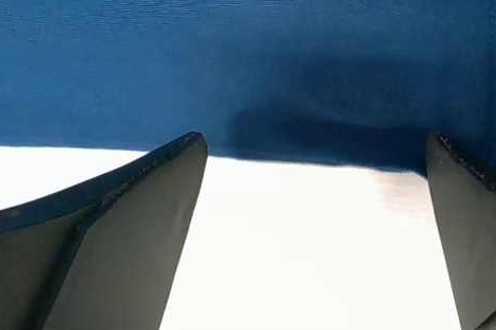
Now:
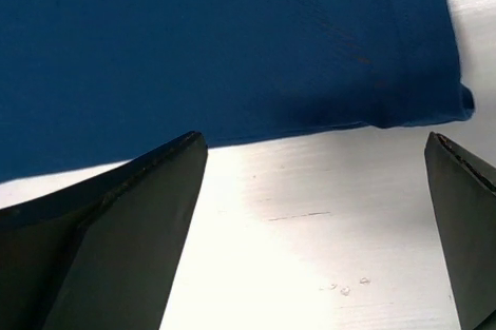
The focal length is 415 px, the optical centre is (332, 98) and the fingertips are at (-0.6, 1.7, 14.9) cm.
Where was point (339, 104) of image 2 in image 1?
[380, 140]
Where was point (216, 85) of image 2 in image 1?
[216, 83]
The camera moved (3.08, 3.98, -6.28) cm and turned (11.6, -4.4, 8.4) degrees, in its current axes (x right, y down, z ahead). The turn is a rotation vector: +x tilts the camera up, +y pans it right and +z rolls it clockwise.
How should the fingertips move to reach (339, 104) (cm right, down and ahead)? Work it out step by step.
Match in image 1: (380, 140)
Lens distortion: small
Without the rotation = (380, 140) rotated by (-11.6, 4.4, -8.4) degrees = (428, 218)
Shift in y = 218 - 104 = 114 px
Pixels from centre = 218 - 98 = 120 px
Depth = (focal length * move down - pixels from centre * move ahead) / shift = (415 * 3.98 - 120 * (-6.28)) / 114 = (1651.7 - (-753.6)) / 114 = 2405.3 / 114 = 21.1 cm
Right of the camera = (x - centre x) * depth / focal length = (339 - 332) * 21.1 / 415 = 0.4 cm
Down from the camera = (y - centre y) * depth / focal length = (104 - 98) * 21.1 / 415 = 0.3 cm
From the fingertips = (right, down, depth) - fingertips = (0.4, 0.3, 21.1) - (-0.6, 1.7, 14.9) = (1.0, -1.4, 6.2) cm
Between the fingers? no
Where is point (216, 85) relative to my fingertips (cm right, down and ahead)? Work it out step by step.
Match in image 1: (216, 83)
Lens distortion: small
Without the rotation = (216, 83) rotated by (-11.6, 4.4, -8.4) degrees = (253, 182)
Shift in y = 182 - 85 = 97 px
Pixels from centre = 182 - 98 = 84 px
Depth = (focal length * move down - pixels from centre * move ahead) / shift = (415 * 3.98 - 84 * (-6.28)) / 97 = (1651.7 - (-527.52)) / 97 = 2179.22 / 97 = 22.5 cm
Right of the camera = (x - centre x) * depth / focal length = (216 - 332) * 22.5 / 415 = -6.3 cm
Down from the camera = (y - centre y) * depth / focal length = (85 - 98) * 22.5 / 415 = -0.7 cm
From the fingertips = (right, down, depth) - fingertips = (-6.3, -0.7, 22.5) - (-0.6, 1.7, 14.9) = (-5.7, -2.4, 7.6) cm
Between the fingers? no
